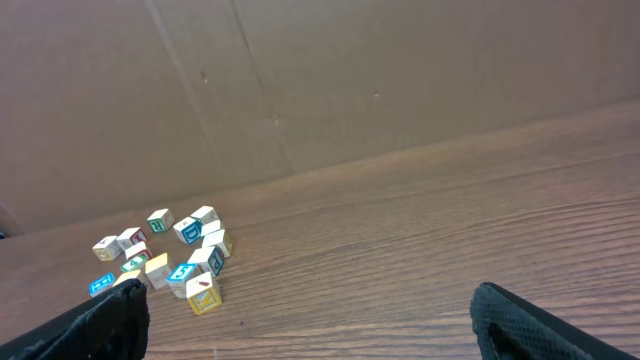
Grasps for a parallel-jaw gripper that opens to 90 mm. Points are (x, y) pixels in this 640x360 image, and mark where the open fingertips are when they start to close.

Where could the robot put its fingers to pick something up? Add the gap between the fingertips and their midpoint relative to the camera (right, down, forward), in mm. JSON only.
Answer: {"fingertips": [[185, 309], [229, 287]], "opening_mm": 55, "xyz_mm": [-130, 142, 383]}

